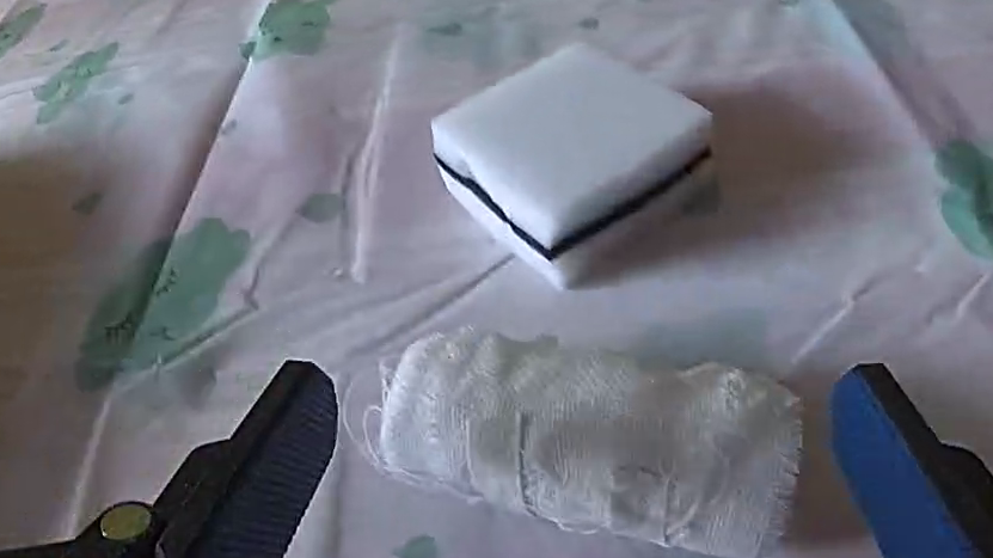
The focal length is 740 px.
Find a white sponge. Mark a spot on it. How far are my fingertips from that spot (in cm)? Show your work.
Where the fingertips would meet: pixel (586, 375), depth ~ 12.9 cm
White sponge: pixel (575, 151), depth ~ 18.5 cm
Forward = object depth - fingertip depth = 18.5 - 12.9 = 5.6 cm
Right of the fingertips ~ -0.2 cm
Down from the fingertips ~ -4.2 cm
Total distance = sqrt(forward**2 + right**2 + down**2) = sqrt(5.6**2 + (-0.2)**2 + (-4.2)**2) = 7.0 cm
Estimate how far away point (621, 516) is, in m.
0.12
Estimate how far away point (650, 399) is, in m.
0.13
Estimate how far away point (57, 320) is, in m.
0.19
